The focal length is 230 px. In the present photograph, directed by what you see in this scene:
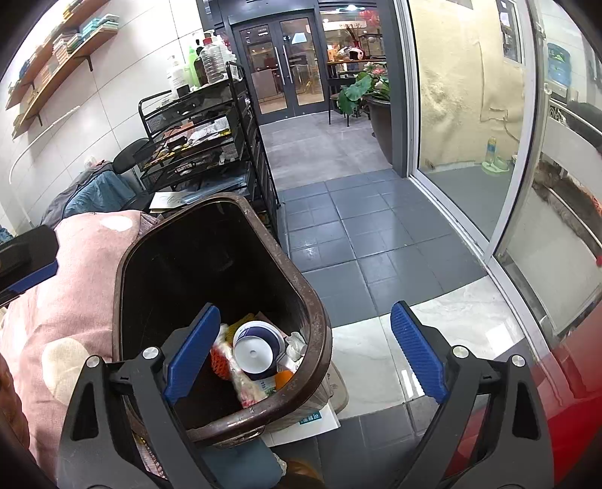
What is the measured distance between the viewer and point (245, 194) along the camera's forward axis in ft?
2.269

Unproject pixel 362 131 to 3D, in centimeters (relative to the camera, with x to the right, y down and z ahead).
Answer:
(70.3, -138.0, 257.1)

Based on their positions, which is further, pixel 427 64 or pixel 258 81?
pixel 258 81

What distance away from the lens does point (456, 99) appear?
1012 mm

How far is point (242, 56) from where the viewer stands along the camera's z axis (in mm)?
2892

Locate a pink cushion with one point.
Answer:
(75,285)

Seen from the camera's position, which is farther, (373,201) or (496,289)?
(373,201)

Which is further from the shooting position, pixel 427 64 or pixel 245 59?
pixel 245 59

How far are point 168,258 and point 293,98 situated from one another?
416.0 cm

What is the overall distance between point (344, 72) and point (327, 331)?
4.156 metres

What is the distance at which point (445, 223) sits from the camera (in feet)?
3.476

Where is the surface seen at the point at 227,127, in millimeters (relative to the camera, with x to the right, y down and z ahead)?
(-217, -321, 560)

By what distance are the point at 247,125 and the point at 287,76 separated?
3.572m

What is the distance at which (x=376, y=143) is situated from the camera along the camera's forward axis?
2.205 meters

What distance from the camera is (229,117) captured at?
0.552 m

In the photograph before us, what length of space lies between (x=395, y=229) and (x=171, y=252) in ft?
3.402

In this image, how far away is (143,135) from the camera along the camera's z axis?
38.57 inches

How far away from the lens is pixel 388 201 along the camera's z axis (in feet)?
4.235
